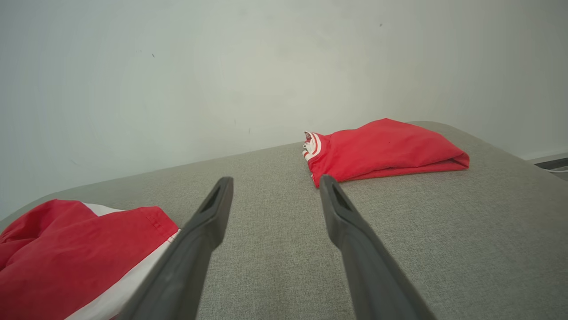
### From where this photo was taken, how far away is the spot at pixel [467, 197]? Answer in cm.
23.7 centimeters

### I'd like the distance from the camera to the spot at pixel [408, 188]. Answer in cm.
26.3 centimeters

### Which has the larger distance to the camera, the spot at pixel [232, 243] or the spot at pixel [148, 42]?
the spot at pixel [148, 42]

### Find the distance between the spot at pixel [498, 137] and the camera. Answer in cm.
61.5 centimeters

